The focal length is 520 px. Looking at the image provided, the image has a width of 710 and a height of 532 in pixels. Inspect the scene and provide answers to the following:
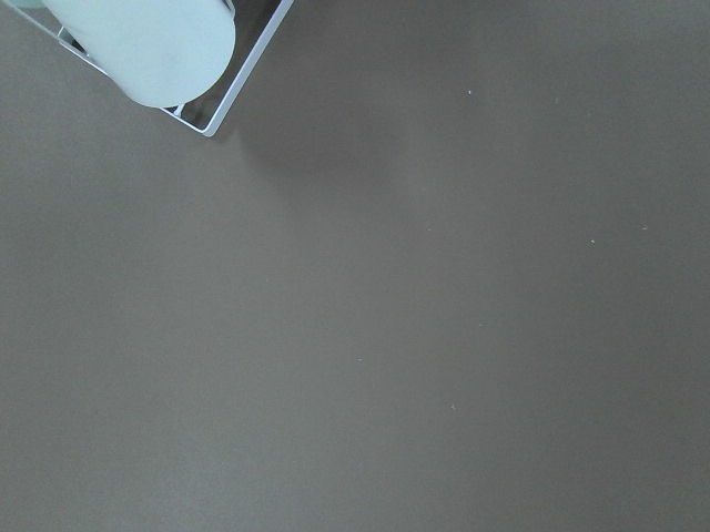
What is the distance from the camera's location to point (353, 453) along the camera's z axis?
1.209ft

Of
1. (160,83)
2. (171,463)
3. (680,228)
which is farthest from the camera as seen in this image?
(171,463)

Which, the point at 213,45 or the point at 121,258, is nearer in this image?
the point at 213,45

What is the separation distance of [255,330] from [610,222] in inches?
10.20

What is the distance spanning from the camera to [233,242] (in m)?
0.373

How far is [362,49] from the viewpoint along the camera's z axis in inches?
14.33

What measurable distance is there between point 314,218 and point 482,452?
20.3 centimetres

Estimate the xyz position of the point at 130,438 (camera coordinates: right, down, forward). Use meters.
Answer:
(-0.166, 0.125, 0.380)

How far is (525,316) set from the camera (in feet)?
1.175

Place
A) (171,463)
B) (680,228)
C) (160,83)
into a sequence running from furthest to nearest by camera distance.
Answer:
(171,463) → (680,228) → (160,83)

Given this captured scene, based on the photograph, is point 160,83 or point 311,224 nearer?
point 160,83

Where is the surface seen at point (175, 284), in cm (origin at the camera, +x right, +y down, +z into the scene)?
(-13.1, 1.1, 37.6)

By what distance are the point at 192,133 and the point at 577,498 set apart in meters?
0.375

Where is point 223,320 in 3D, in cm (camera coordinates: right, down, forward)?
(-9.6, 3.8, 37.4)

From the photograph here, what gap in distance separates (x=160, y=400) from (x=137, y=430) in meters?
0.029

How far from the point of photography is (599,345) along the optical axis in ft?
1.164

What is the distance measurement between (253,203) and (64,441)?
22.8 centimetres

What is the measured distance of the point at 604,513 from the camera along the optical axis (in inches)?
14.02

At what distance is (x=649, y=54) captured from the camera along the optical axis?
0.350 metres

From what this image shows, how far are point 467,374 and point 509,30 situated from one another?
0.241 m

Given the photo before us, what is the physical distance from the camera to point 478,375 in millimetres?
361

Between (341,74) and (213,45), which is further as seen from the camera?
(341,74)

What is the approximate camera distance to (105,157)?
37.9cm
